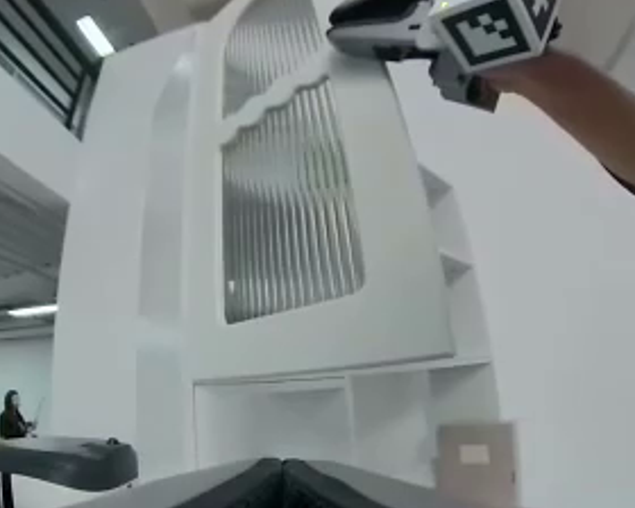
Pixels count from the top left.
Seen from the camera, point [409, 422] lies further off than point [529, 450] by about 22 centimetres.
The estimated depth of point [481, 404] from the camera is 102 centimetres.
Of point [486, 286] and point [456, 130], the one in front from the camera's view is point [486, 286].
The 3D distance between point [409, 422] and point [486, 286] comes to 55 centimetres.
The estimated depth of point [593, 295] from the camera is 109 centimetres.
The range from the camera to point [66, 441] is 95 centimetres.
